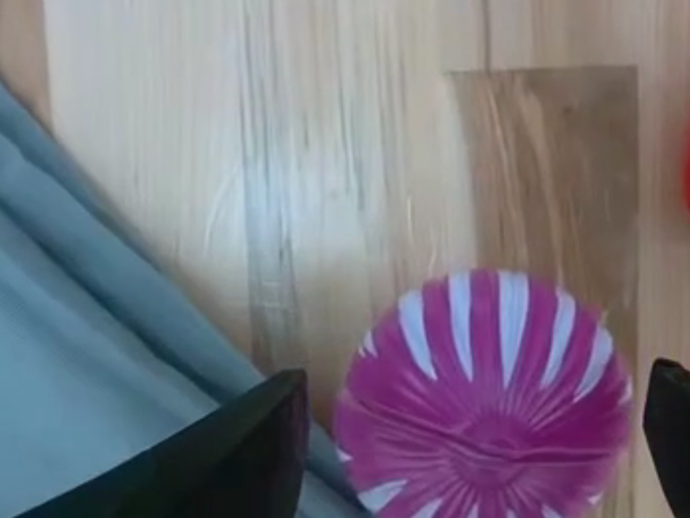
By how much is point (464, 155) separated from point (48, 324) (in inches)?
3.68

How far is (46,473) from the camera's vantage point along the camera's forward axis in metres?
0.139

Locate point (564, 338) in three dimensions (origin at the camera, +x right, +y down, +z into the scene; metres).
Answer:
(0.039, 0.014, 0.111)

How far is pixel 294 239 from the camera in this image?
147 millimetres

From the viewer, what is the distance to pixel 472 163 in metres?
0.141

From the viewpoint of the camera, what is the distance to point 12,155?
0.147 meters

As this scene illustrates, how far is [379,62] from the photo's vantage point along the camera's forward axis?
0.142m

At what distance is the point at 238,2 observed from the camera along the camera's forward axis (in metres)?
0.146

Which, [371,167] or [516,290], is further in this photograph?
[371,167]

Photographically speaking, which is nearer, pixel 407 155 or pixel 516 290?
pixel 516 290

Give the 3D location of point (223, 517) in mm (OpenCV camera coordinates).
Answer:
(-14, 29, 73)

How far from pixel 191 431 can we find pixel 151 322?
6.5 cm

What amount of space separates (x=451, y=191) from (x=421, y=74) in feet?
0.086

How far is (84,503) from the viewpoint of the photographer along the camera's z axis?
6.4cm

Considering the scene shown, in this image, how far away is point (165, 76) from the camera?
0.149 meters

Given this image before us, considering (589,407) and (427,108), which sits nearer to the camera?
(589,407)

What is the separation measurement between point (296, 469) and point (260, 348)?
0.178ft

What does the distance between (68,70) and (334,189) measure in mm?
66

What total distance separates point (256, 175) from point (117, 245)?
3.3 centimetres

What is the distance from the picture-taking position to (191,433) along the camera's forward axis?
81 mm

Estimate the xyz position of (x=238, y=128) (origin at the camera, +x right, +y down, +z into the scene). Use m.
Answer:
(-0.023, -0.029, 0.148)
